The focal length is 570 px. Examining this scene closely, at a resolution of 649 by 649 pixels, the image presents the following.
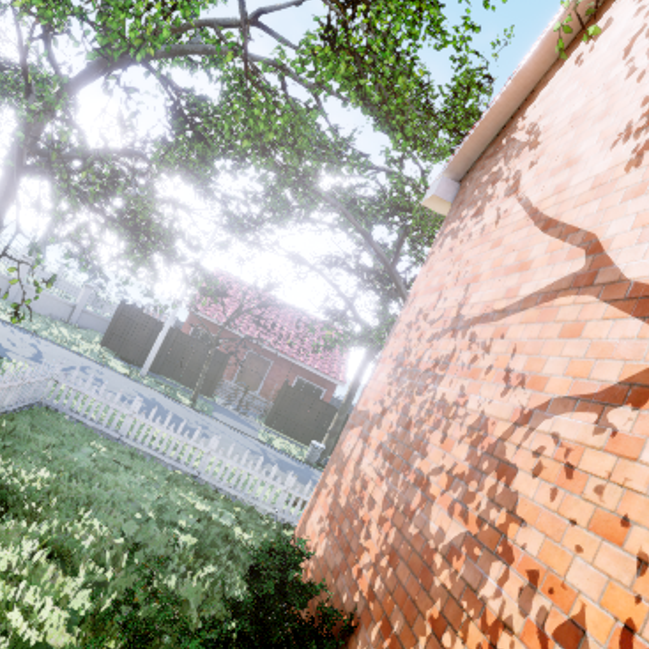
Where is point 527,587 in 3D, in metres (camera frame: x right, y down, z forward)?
(1.01, 1.33, 2.95)

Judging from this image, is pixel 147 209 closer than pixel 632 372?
No

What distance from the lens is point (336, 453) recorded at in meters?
7.76

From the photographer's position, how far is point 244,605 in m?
4.95

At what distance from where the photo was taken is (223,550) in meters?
9.23

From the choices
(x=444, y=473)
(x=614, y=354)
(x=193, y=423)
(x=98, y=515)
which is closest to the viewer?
(x=614, y=354)

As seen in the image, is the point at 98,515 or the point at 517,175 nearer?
the point at 517,175

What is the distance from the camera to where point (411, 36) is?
41.5 feet

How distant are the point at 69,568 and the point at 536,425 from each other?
5494 mm

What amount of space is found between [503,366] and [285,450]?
21788 mm

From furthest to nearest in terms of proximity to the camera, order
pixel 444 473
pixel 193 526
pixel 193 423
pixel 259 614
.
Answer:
pixel 193 423 > pixel 193 526 > pixel 259 614 > pixel 444 473

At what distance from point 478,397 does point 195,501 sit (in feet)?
27.1

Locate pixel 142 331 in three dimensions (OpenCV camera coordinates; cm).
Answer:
(-922, 35, 2772)

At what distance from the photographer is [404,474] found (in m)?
5.18

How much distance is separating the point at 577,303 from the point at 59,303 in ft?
98.6

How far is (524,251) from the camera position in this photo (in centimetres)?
505

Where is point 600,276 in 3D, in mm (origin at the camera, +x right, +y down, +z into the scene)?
(1720, -302, 3724)

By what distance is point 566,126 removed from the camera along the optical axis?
5533mm

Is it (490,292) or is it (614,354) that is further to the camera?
(490,292)

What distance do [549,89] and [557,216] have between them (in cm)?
265

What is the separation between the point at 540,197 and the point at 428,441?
7.97ft

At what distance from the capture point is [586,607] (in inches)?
101

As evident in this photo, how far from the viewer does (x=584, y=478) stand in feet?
9.71
